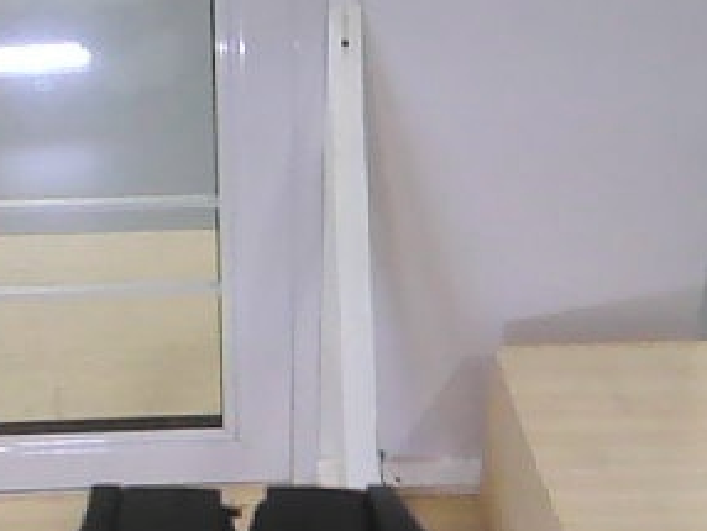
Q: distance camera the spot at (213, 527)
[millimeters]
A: Somewhere near 109 mm.
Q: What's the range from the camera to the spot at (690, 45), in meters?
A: Estimated at 1.210 m.
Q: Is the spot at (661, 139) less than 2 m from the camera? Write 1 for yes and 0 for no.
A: 1
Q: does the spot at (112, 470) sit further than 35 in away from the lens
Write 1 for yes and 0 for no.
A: 1
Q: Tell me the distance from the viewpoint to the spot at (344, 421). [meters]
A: About 1.105 m from the camera.
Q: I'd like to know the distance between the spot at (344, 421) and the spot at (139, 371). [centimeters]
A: I get 33.9 cm.
